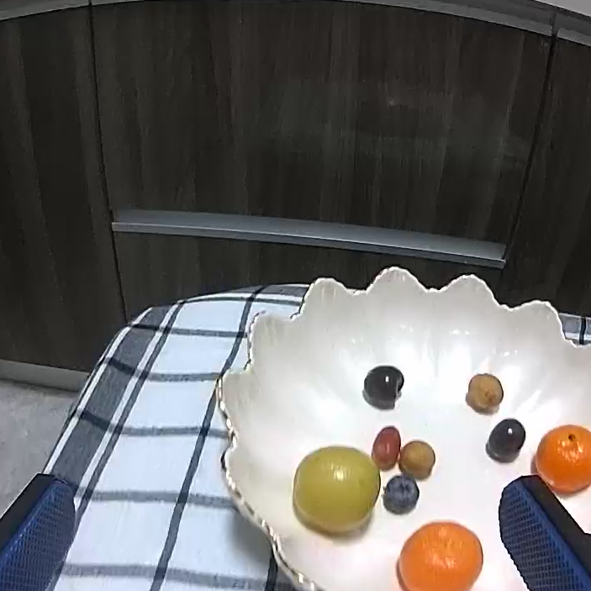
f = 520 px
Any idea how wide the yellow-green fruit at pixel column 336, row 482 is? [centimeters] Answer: 4.6 cm
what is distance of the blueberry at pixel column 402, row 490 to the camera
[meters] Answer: I'd say 0.291 m.
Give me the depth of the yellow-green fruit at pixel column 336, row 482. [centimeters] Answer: It's 26.1 cm away.
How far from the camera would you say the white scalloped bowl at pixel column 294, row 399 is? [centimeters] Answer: About 34.1 cm.
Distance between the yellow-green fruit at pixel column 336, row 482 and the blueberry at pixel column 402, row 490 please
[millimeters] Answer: Roughly 54 mm.
